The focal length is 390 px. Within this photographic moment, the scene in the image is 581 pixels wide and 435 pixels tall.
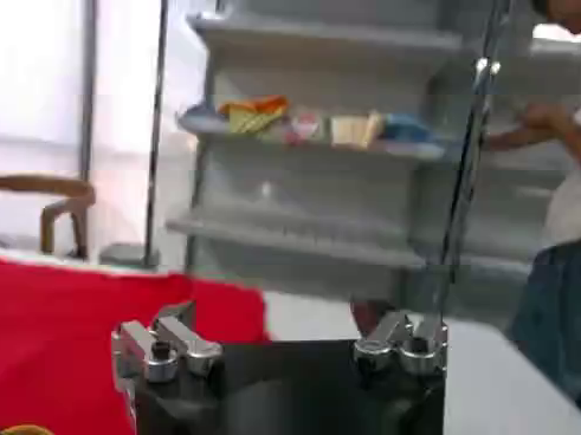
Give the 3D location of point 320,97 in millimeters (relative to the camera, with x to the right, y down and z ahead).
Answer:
(92, -382, 1265)

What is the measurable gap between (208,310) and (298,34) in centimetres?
91.9

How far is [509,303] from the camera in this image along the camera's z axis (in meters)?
1.26

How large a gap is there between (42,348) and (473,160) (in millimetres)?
1155

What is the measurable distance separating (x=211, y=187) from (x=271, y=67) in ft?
1.46

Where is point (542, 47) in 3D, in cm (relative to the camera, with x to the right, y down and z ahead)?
(69.0, -46.5, 111.8)

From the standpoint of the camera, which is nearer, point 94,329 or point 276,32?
point 94,329

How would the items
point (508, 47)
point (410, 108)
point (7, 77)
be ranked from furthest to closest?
1. point (7, 77)
2. point (410, 108)
3. point (508, 47)

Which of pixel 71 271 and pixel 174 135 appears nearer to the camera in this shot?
pixel 71 271

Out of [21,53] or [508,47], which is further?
[21,53]

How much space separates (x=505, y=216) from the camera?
1242 millimetres

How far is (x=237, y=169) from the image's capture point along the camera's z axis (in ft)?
4.42

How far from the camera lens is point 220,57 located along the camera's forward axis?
1271 mm

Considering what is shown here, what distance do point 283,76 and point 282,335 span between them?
104.4cm

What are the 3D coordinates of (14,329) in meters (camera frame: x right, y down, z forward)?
(-0.249, 0.101, 0.335)

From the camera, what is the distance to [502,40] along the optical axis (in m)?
1.10

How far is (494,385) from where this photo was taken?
1.224 feet

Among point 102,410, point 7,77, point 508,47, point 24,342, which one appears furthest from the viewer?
point 7,77

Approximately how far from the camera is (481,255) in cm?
125.6

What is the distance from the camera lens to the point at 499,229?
1.24 meters

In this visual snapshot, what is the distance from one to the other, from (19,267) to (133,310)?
0.560 feet

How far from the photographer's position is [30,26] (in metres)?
1.43

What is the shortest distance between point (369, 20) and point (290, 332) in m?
1.18
